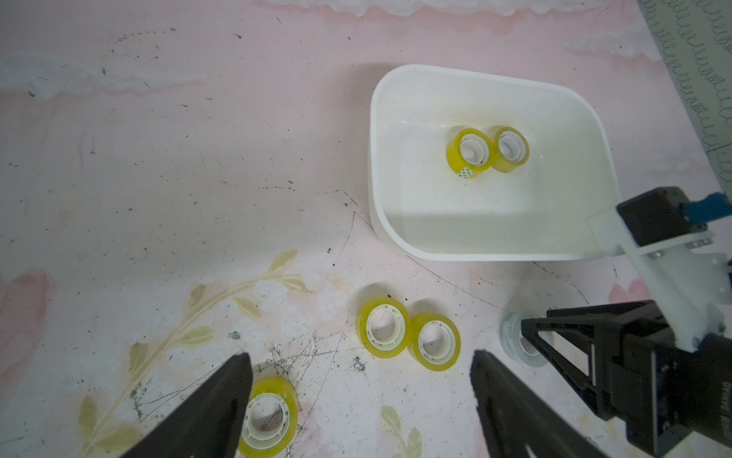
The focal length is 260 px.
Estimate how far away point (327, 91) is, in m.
0.281
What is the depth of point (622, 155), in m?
0.345
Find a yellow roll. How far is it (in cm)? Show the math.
Location: (438, 361)
Edges: (409, 338), (460, 346)
Size in pixels = sqrt((460 - 409)^2 + (346 - 338)^2) = 52 px
Physical size: about 4.8 cm
Distance = focal length * physical size / size in pixels = 260 * 4.8 / 52 = 24.0 cm
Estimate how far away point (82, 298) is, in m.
0.203
